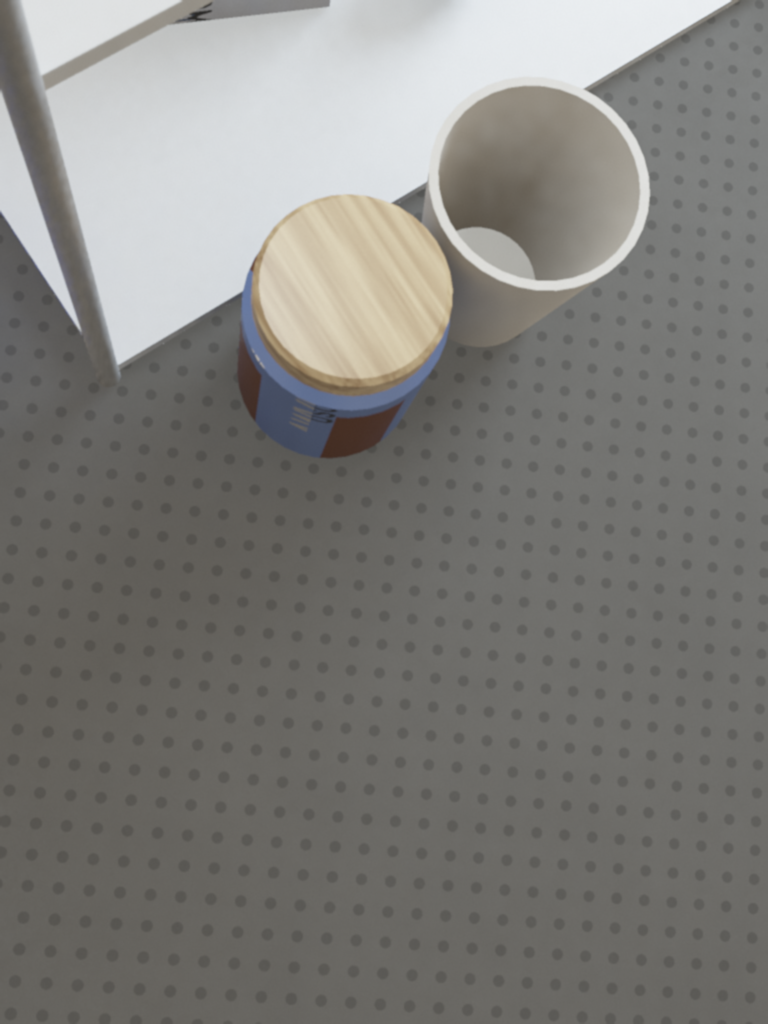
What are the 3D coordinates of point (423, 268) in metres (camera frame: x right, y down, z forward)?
(0.012, -0.074, 0.380)

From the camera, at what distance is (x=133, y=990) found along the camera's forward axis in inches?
16.85

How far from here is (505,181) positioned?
0.454 m

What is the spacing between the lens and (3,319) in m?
0.460

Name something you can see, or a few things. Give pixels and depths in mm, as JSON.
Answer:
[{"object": "jar", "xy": [341, 324], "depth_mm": 374}]

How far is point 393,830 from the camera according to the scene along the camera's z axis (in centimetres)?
44.9

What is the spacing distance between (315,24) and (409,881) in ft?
1.075

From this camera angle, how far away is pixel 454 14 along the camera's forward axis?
1.634 feet

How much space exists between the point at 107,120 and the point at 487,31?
0.507ft

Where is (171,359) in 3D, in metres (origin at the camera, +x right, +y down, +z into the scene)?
(-0.079, -0.057, 0.466)

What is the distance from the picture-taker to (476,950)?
1.462ft

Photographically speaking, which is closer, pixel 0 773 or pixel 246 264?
pixel 0 773

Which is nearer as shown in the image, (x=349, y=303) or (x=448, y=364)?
(x=349, y=303)

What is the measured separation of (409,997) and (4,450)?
243 mm

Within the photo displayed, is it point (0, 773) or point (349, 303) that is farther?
point (0, 773)

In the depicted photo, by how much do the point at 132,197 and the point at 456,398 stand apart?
0.470 ft

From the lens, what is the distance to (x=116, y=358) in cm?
45.7

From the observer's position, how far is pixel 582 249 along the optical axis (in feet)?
1.448
